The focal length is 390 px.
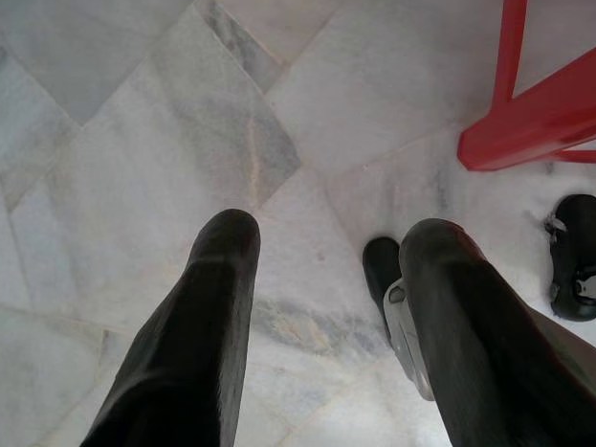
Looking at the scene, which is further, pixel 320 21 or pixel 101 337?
pixel 101 337

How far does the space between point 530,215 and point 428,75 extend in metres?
0.27

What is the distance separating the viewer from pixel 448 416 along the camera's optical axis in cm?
7.8

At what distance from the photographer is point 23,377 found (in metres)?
0.75

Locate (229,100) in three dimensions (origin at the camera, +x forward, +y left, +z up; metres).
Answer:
(0.652, 0.116, 0.205)

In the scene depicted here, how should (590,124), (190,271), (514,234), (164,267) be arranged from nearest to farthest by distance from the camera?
(190,271) < (590,124) < (514,234) < (164,267)

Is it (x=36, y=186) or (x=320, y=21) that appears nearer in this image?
(x=320, y=21)

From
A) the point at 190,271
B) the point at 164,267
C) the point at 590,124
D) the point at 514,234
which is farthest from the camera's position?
the point at 164,267

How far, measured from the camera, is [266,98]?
643 millimetres

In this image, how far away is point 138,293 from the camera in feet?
2.30

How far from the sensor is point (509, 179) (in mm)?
598

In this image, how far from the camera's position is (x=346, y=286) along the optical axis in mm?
643

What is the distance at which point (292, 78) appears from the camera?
2.085 feet

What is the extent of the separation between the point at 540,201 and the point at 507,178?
61 mm

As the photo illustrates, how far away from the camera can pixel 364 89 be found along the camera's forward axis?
2.037 ft

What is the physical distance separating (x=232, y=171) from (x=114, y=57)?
290 millimetres

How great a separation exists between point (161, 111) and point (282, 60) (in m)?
0.23

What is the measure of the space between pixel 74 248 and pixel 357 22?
0.63 meters

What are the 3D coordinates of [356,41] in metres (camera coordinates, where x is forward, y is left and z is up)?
(0.618, -0.093, 0.291)

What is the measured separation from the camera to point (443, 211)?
2.018ft

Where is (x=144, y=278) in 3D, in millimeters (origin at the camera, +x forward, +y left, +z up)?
(697, 275, -98)

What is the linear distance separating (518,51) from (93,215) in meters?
0.71
